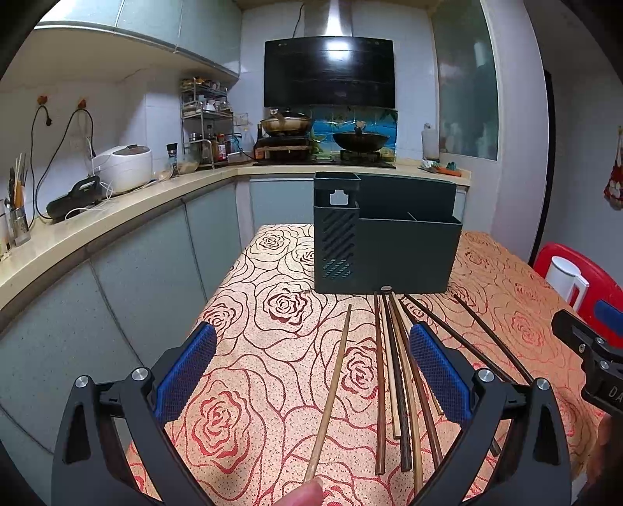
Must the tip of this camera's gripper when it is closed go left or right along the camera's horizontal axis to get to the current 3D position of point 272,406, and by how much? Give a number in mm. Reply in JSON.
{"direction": "left", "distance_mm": 34}

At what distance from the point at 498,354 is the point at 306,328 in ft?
0.804

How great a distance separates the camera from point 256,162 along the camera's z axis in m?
1.269

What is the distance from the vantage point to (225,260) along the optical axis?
1120 millimetres

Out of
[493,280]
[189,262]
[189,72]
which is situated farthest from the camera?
[189,72]

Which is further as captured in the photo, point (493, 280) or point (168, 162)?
point (168, 162)

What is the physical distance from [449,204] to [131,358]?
0.811 meters

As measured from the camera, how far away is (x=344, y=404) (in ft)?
0.606

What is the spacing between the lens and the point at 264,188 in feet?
3.750

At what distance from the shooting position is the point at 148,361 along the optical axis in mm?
553

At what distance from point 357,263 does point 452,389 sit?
258mm

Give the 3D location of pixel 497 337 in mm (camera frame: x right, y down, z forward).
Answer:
(242, 102, 229)

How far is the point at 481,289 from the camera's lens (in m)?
0.334

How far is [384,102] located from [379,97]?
0.158 ft

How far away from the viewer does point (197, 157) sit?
120.4cm

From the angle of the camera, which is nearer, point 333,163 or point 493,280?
point 493,280

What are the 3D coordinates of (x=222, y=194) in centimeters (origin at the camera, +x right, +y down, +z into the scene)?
(-40.7, -29.7, 102.4)

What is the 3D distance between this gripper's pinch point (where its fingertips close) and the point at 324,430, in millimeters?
110

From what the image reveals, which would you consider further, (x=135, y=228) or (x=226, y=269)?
(x=226, y=269)

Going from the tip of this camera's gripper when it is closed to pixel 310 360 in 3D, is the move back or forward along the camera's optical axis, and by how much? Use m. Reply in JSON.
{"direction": "forward", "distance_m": 0.104}

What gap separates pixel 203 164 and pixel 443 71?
1639 mm

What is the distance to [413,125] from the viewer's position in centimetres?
135.0

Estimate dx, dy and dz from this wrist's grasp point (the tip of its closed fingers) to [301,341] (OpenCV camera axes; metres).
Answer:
(-0.010, 0.059, 0.129)

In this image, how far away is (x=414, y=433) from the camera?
14.6cm

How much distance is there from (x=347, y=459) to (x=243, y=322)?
20.2 cm

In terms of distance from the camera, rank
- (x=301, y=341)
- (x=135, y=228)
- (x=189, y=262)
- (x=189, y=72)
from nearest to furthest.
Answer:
(x=301, y=341)
(x=135, y=228)
(x=189, y=262)
(x=189, y=72)

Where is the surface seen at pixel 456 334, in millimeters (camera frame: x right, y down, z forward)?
(180, 93, 246)
